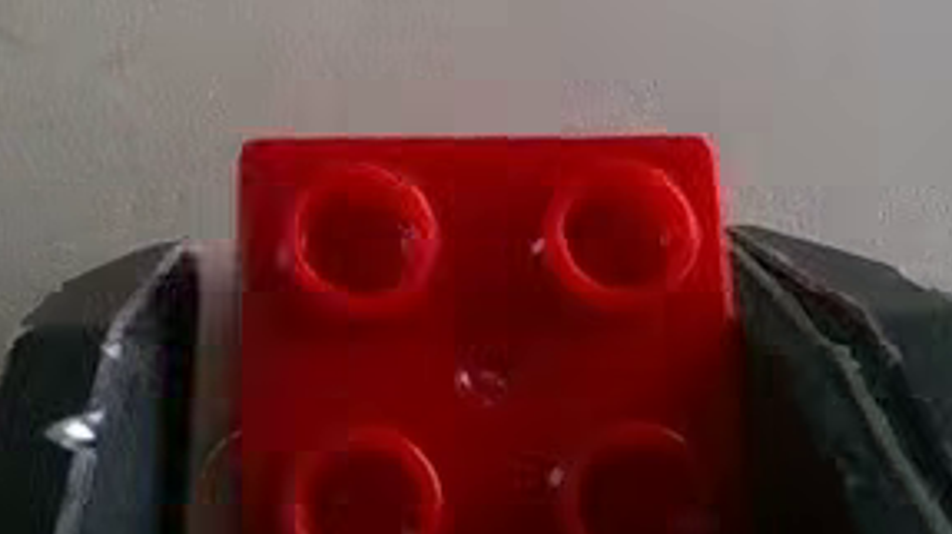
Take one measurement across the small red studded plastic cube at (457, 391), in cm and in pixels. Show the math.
True size ≈ 3.2 cm
Edges: (241, 393), (739, 389)
Size in pixels = √((739 − 241)² + (393 − 389)²) = 498 px
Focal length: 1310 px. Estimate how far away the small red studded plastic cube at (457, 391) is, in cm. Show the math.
Depth = focal length × true size ÷ size in pixels = 1310 × 3.2 ÷ 498 = 8.4 cm
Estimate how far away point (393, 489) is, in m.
0.083
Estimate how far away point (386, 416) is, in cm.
8.4
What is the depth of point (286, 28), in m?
0.125
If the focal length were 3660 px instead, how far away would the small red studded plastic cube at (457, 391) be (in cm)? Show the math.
Depth = focal length × true size ÷ size in pixels = 3660 × 3.2 ÷ 498 = 23.5 cm
